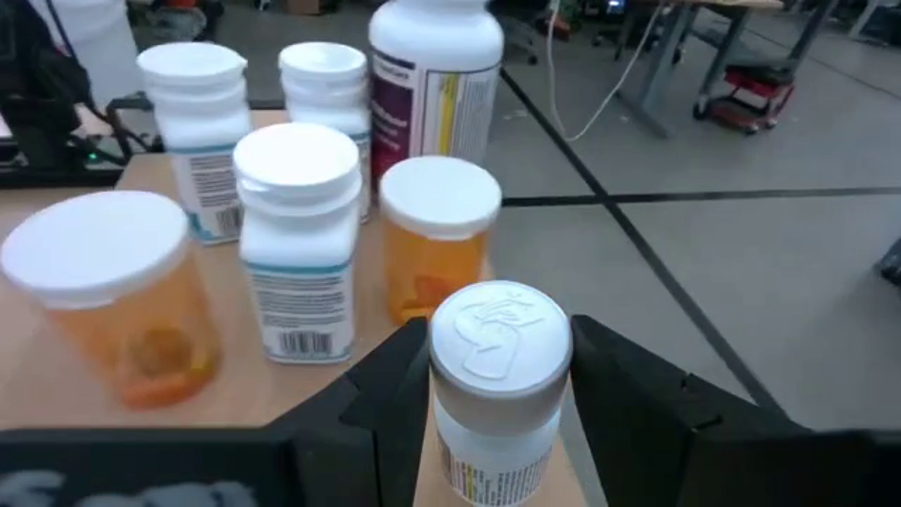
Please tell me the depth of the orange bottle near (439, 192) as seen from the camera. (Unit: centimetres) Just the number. 18.3
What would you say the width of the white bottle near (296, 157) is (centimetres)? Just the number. 3.8
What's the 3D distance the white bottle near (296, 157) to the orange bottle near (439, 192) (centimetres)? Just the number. 5.6
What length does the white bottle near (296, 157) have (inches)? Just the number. 3.8
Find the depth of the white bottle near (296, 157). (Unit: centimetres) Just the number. 15.9
